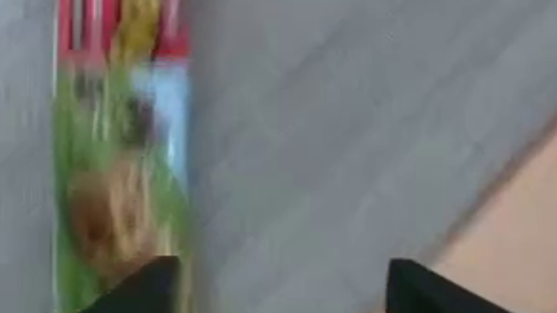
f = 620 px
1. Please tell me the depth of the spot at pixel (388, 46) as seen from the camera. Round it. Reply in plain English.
Roughly 19 centimetres.
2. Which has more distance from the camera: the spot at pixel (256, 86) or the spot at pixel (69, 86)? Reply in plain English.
I'd go with the spot at pixel (256, 86).
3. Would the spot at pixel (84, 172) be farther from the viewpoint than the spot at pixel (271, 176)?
no
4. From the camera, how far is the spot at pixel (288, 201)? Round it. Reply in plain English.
18 centimetres, roughly.
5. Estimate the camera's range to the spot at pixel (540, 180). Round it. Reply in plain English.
Roughly 20 centimetres.
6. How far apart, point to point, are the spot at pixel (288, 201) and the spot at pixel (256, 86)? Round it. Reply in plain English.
Around 3 centimetres, point to point.
